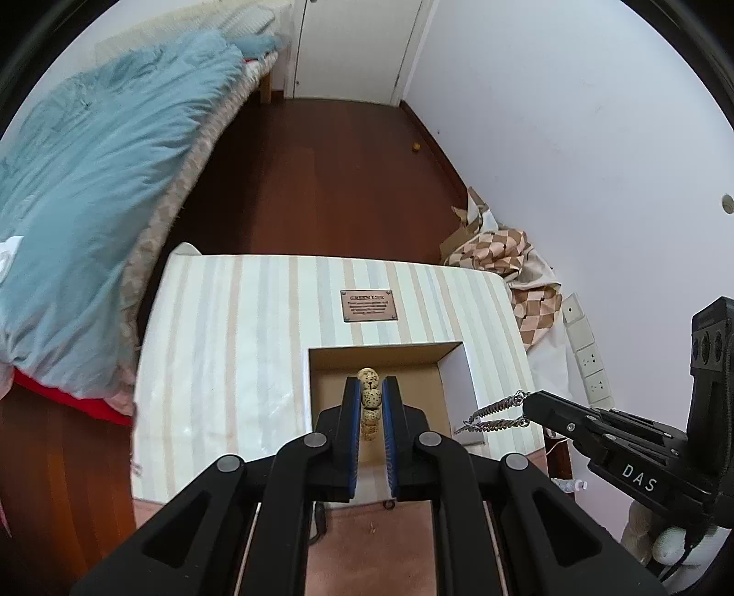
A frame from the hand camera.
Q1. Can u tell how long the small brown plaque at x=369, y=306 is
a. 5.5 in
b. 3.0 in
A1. b.

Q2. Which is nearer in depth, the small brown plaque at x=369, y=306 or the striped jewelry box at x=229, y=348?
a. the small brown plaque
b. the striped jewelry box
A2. b.

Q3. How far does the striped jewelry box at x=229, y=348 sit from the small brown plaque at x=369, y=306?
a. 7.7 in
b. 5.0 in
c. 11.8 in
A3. a.

